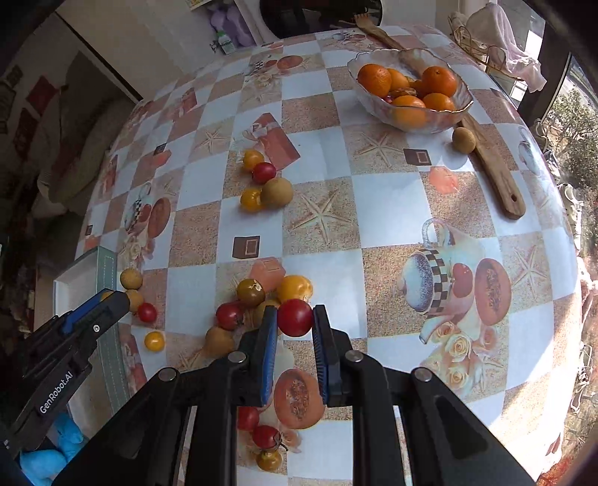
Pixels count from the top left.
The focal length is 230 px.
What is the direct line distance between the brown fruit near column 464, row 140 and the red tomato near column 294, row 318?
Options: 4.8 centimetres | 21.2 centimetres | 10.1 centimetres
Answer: 21.2 centimetres
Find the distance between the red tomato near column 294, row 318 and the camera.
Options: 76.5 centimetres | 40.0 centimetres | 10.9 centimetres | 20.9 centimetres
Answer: 10.9 centimetres
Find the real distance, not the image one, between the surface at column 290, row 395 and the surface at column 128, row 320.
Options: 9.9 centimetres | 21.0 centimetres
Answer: 21.0 centimetres
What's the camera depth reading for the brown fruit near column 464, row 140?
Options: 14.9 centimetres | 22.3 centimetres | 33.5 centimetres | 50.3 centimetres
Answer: 14.9 centimetres
